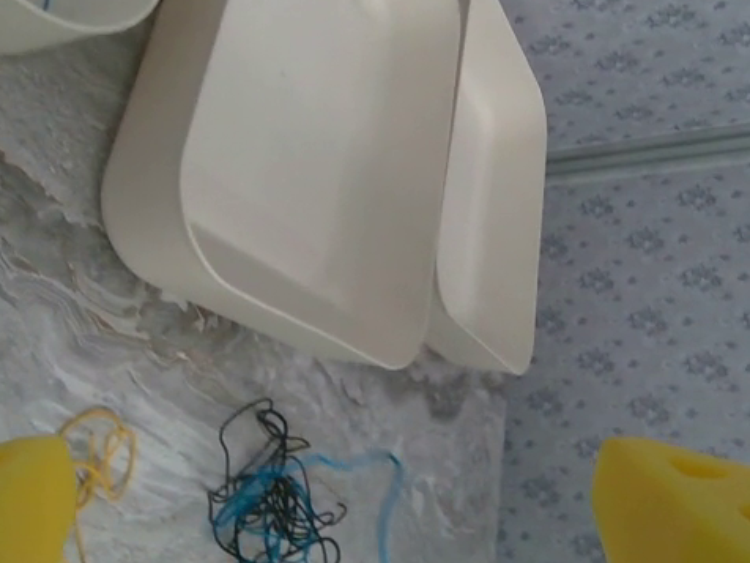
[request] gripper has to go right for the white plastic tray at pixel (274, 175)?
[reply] No
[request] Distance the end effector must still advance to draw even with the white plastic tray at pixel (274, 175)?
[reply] 13.7 inches
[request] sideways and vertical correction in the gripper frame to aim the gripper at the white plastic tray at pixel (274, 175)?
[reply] 1.6 inches left, 3.1 inches down
